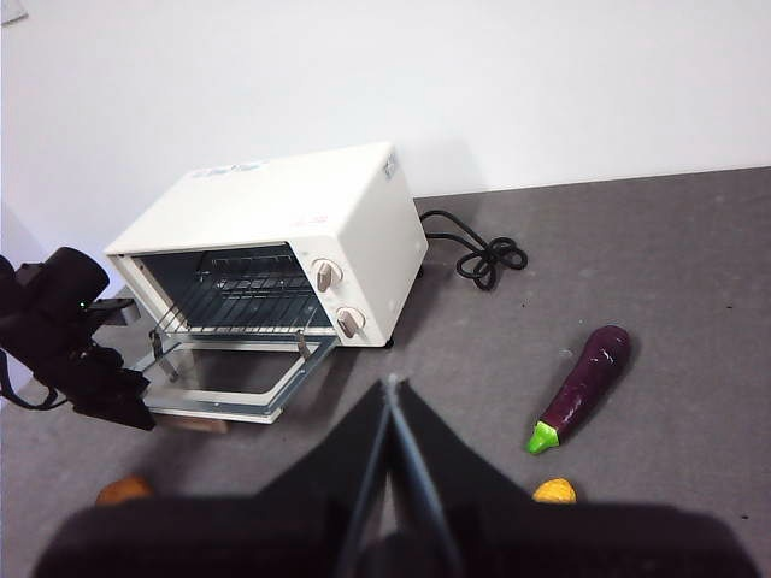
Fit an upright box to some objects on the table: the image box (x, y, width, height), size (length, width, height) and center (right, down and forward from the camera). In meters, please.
purple eggplant: [526, 325, 105, 129]; [0.155, 0.035, 0.041]; [0.197, 0.105, 0.539] m

